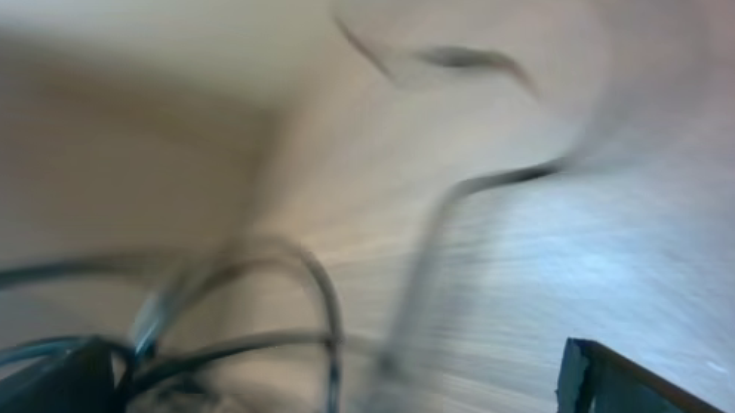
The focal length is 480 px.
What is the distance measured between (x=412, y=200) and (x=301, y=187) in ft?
1.168

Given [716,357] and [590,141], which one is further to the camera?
[590,141]

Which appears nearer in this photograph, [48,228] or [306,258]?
[306,258]

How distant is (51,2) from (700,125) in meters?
0.962

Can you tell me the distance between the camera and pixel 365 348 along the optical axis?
1.337ft

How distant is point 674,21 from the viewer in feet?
0.742

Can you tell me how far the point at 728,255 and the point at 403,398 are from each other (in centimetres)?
22.1

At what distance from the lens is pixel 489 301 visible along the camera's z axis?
28.7cm

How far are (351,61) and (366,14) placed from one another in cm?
7.1

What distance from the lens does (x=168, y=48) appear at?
86.6cm

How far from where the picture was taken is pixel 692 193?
7.78 inches

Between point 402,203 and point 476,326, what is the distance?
0.151 metres

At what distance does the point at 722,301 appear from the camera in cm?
17.9

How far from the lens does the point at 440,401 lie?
30.3cm

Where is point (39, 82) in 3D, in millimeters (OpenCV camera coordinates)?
(-642, -243, 891)

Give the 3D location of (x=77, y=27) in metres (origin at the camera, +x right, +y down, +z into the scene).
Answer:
(-0.541, -0.335, 0.851)

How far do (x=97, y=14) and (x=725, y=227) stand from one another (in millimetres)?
933

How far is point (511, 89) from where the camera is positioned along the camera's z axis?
0.323 meters

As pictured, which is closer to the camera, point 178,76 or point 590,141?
point 590,141

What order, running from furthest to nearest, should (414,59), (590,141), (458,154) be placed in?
(414,59) > (458,154) > (590,141)

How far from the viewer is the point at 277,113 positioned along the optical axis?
1.048 m

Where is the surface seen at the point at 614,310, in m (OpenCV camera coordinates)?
(0.107, 0.045, 0.215)

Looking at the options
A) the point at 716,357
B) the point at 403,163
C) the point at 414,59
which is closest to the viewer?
the point at 716,357
